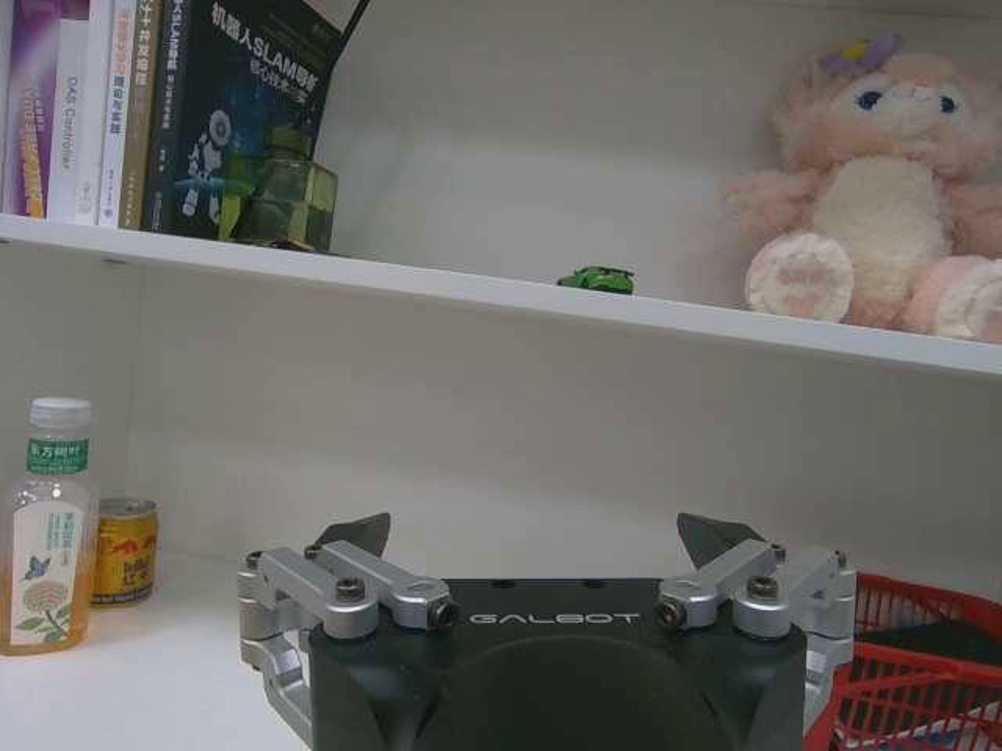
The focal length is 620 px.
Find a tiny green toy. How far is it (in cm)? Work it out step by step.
Pixel: (597, 282)
Edges: (569, 275), (635, 283)
Size in pixels = sqrt((635 - 569)^2 + (283 - 275)^2) = 66 px
Physical size: about 5.1 cm
Distance from the camera = focal length * physical size / size in pixels = 620 * 5.1 / 66 = 47.9 cm
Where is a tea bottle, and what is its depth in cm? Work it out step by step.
Pixel: (46, 524)
Edges: (38, 652), (66, 397)
Size in pixels = sqrt((66 - 38)^2 + (652 - 397)^2) = 257 px
Physical size: about 20.5 cm
Distance from the camera = focal length * physical size / size in pixels = 620 * 20.5 / 257 = 49.5 cm
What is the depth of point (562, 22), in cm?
62.3
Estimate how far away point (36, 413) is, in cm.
48.5
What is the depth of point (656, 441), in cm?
64.2
